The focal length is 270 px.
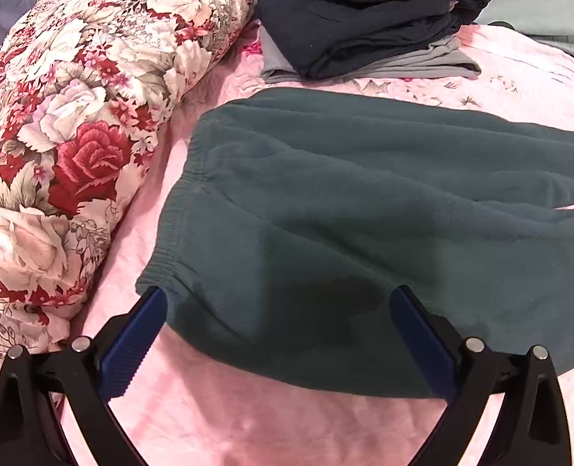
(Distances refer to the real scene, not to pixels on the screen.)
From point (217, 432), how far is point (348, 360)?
0.078 meters

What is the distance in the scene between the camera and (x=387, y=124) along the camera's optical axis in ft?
0.587

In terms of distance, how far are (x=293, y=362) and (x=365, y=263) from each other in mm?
61

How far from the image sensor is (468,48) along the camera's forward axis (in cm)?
25.1

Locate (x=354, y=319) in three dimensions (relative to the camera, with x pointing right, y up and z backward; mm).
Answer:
(32, -42, -124)

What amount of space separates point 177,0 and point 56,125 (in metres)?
0.178

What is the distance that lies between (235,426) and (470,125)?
0.817 ft

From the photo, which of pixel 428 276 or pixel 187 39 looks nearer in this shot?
pixel 428 276

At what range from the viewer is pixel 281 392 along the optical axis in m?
0.121

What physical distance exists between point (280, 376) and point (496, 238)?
0.469 ft

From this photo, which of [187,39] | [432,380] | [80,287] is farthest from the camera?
[187,39]

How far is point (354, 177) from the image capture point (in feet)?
0.501

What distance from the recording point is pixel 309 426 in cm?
11.0

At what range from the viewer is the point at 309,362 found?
0.121 meters

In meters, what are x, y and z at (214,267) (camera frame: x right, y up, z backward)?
(-0.039, -0.019, -0.142)

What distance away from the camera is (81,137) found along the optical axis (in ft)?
0.439

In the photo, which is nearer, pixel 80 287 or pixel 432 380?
pixel 432 380

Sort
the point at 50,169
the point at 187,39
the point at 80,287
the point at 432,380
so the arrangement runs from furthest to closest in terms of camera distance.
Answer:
the point at 187,39
the point at 80,287
the point at 50,169
the point at 432,380

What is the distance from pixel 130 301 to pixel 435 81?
34.6 cm

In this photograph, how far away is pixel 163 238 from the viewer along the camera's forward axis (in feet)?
0.488

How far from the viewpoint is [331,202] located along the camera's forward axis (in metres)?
0.150

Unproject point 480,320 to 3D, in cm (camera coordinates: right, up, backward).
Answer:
(10.3, -4.9, -11.2)

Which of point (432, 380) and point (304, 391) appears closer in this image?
point (432, 380)
